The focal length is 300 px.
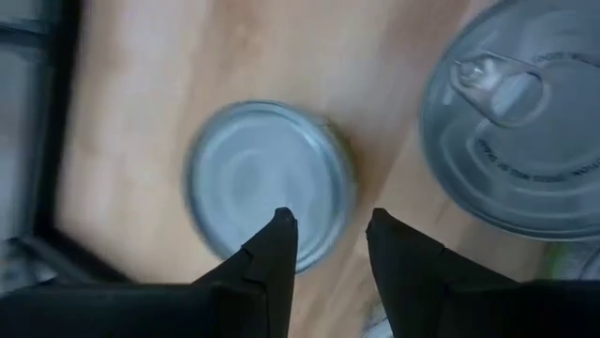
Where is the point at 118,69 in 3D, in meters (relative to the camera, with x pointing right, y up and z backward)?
(-0.125, 0.069, -0.204)

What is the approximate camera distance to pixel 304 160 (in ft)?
0.51

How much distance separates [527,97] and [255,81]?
0.419 feet

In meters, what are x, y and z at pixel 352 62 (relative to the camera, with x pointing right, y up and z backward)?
(0.025, 0.055, -0.153)

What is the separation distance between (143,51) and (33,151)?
119 millimetres

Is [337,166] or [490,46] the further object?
[337,166]

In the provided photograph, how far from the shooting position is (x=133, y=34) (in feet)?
0.64

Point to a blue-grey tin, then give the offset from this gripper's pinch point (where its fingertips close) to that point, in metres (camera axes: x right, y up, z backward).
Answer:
[267, 183], offset (-0.029, 0.013, -0.055)

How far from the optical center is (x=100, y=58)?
20.8cm

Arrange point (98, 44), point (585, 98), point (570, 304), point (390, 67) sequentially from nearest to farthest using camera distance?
point (570, 304), point (585, 98), point (390, 67), point (98, 44)

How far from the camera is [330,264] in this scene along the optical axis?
0.554 ft

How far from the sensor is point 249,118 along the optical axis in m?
0.16

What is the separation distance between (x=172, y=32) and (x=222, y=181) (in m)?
0.10

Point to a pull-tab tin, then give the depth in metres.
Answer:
[516,122], 0.116 metres

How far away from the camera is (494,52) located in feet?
0.38

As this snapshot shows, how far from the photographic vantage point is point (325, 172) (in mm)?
151

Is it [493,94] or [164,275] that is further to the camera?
[164,275]

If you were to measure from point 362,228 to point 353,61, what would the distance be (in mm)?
87

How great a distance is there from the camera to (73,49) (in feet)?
0.70
